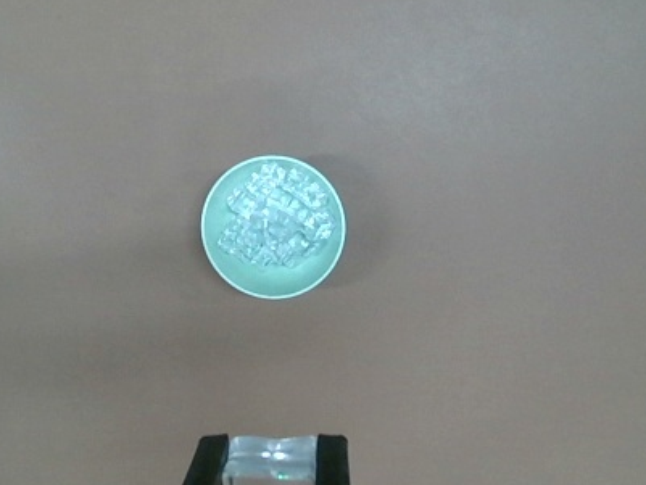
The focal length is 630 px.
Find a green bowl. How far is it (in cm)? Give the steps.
Pixel: (256, 281)
Opposite edges: (202, 227), (345, 227)
Apparent size = 345 - 202 = 143 px
Actual size: about 13.5 cm
Distance from the camera = focal length * actual size / apparent size = 630 * 13.5 / 143 = 59.5 cm
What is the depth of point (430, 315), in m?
0.639
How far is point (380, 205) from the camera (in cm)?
62.3
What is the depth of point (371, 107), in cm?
60.8
